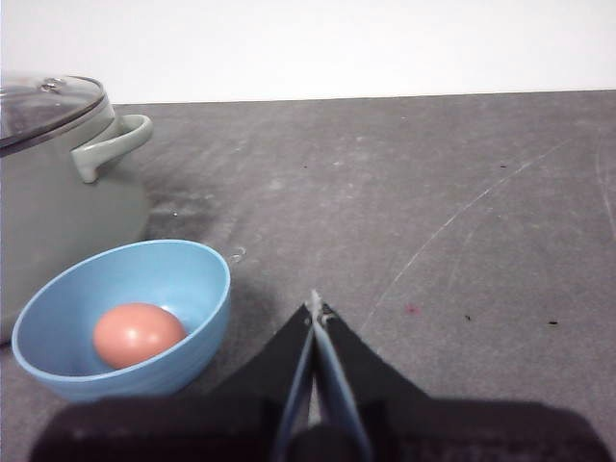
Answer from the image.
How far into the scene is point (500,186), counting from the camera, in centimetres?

45.0 cm.

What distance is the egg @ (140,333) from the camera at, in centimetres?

The depth is 26.0 cm.

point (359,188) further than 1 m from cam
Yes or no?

No

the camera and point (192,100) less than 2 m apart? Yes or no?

Yes

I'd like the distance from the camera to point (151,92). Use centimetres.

That's 83.8 cm.

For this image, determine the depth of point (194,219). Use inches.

Somewhere near 17.6 in.

